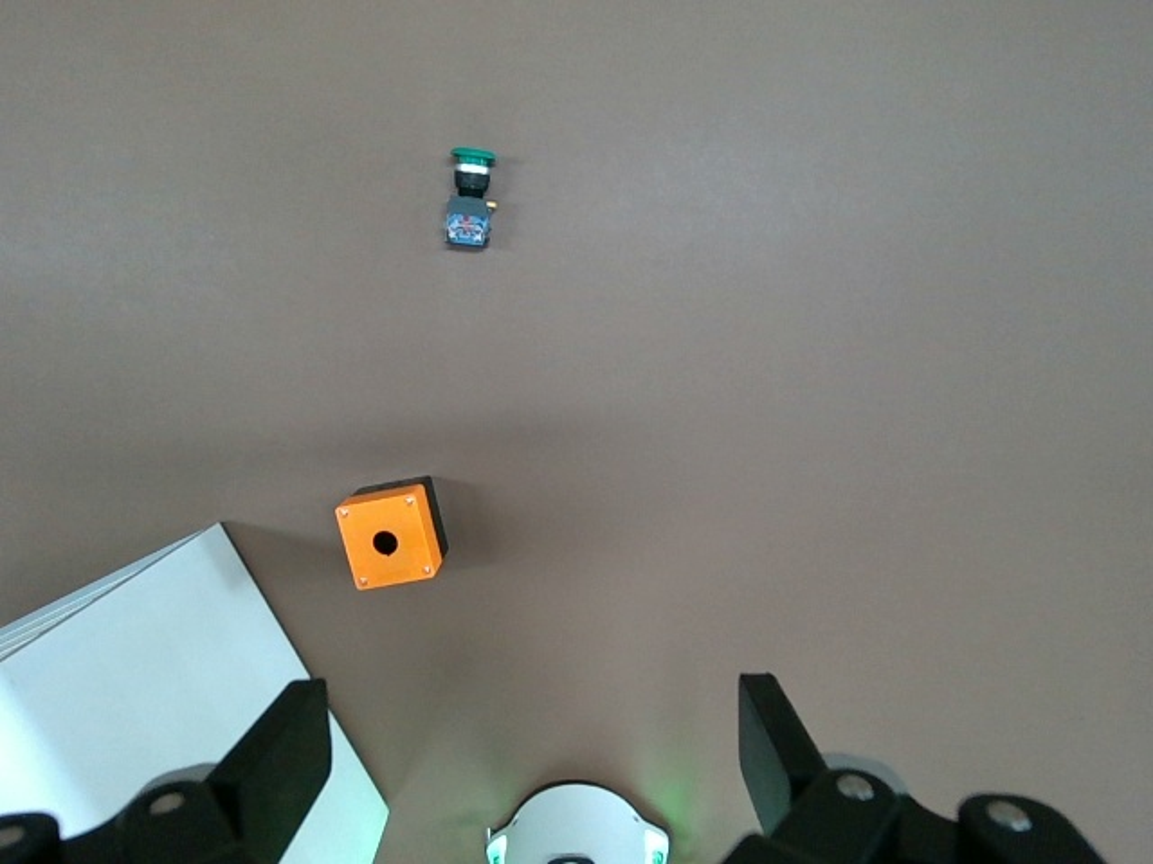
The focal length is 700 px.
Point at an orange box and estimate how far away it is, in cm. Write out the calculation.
Location: (390, 522)
Opposite edges: (344, 545), (443, 522)
Apparent size = √((443 - 344)² + (545 - 522)²) = 102 px
Real size ≈ 8.8 cm
Distance from the camera = focal length × real size / apparent size = 700 × 8.8 / 102 = 60.4 cm
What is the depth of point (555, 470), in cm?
65.7
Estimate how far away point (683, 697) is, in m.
0.703
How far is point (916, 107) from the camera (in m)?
0.584
